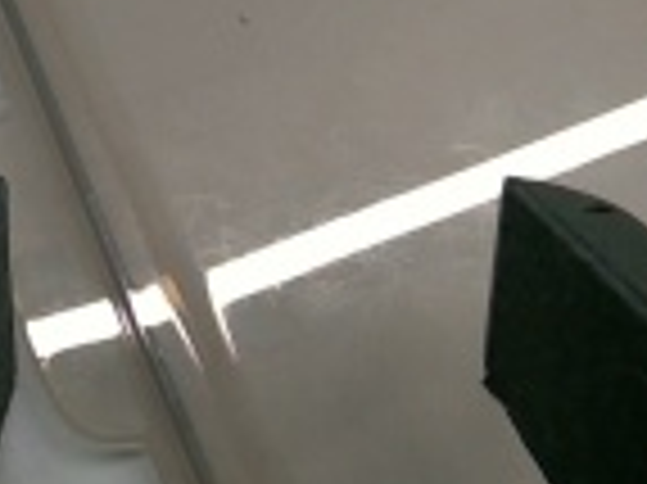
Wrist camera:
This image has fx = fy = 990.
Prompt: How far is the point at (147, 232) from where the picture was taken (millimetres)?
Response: 109 mm.

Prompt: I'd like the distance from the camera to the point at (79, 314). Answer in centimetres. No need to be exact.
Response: 10 cm.

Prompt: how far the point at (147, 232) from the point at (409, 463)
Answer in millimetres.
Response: 37 mm.

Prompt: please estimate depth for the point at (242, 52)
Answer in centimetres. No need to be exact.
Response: 14 cm.

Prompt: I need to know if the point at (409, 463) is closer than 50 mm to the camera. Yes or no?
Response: No.

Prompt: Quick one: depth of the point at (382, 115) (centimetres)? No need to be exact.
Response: 14 cm.

